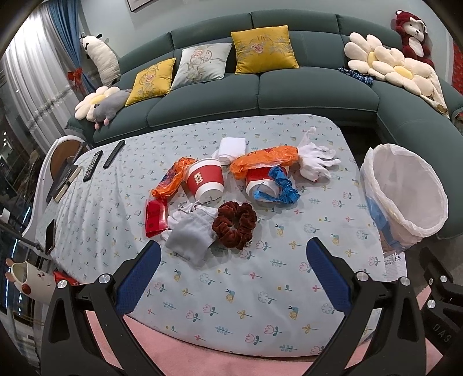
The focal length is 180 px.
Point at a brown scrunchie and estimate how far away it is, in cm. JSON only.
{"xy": [234, 220], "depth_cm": 29.5}
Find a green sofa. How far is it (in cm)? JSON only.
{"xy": [260, 95], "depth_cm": 81.8}
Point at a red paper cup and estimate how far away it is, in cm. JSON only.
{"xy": [205, 179], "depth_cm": 34.4}
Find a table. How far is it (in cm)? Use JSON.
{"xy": [202, 289], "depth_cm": 24.3}
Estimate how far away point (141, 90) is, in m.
1.118
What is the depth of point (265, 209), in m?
0.316
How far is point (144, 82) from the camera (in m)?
1.123
